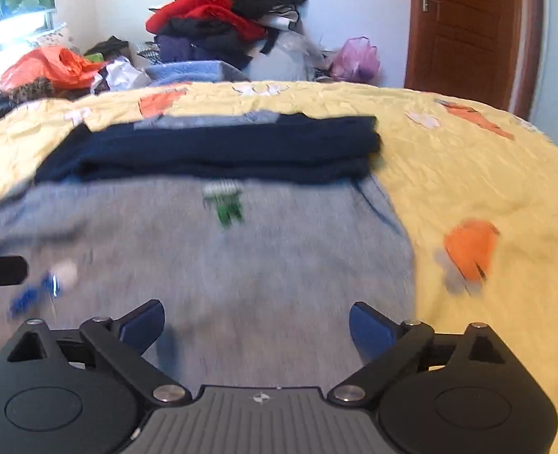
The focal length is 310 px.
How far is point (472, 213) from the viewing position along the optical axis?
0.235m

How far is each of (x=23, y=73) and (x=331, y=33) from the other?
1.939 metres

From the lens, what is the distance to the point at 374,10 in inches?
66.66

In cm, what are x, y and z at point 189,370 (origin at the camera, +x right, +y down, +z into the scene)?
(-4.3, 7.0, 13.3)

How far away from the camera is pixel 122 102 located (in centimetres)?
51.6

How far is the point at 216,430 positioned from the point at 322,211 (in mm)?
198

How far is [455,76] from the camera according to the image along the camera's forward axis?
179.4cm

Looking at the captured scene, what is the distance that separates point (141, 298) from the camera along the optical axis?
0.544ft

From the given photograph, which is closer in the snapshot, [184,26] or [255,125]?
[255,125]

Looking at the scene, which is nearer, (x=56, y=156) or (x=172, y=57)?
(x=56, y=156)

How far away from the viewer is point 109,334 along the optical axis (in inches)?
2.94

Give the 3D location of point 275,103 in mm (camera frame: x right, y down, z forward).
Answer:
(-4, -194, 456)

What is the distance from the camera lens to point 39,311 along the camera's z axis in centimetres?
15.0

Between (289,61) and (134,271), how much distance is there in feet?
5.627

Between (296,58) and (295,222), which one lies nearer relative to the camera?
(295,222)

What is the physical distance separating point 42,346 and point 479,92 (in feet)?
8.507

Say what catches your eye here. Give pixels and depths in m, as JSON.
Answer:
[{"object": "yellow bedspread", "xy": [491, 170], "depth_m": 0.306}]

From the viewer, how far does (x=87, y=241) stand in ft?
0.667
